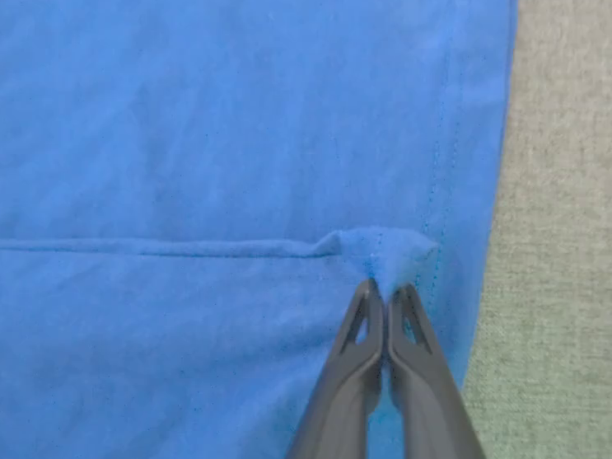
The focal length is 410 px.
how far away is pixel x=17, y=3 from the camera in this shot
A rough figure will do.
0.15 m
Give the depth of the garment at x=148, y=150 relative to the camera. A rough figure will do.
0.13 m
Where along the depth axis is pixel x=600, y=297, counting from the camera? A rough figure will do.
0.10 m
